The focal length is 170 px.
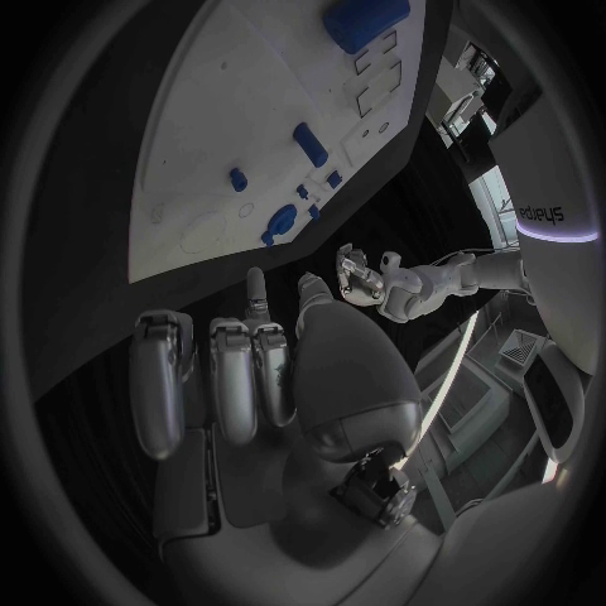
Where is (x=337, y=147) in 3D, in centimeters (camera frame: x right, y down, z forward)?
(5.9, -18.8, 21.1)

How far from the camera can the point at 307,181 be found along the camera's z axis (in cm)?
25.0

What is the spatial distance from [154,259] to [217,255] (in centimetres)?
11.1

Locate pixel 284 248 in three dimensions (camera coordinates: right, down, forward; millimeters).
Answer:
(-40, -127, 483)

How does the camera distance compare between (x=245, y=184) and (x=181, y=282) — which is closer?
(x=245, y=184)

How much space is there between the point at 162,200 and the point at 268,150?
0.333 ft

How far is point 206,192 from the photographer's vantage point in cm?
12.4

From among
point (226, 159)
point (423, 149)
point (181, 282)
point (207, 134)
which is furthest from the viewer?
point (423, 149)

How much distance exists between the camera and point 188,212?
0.463ft

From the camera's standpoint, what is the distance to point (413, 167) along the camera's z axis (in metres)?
1.113

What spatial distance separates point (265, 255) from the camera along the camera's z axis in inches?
16.70

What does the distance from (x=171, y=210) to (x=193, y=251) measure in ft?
0.259

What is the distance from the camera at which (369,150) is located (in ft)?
0.883

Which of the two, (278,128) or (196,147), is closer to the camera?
(196,147)

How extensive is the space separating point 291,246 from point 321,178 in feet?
0.871

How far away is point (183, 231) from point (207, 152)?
0.294 ft

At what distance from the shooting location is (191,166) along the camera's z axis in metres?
0.093

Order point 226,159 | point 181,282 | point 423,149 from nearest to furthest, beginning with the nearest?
1. point 226,159
2. point 181,282
3. point 423,149

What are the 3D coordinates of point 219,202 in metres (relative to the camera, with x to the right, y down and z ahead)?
(-0.088, -0.089, 0.163)

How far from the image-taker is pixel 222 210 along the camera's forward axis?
17.8 centimetres

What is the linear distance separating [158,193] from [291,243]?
1.317 ft

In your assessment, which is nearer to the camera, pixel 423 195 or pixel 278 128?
pixel 278 128

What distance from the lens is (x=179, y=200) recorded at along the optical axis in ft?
0.397
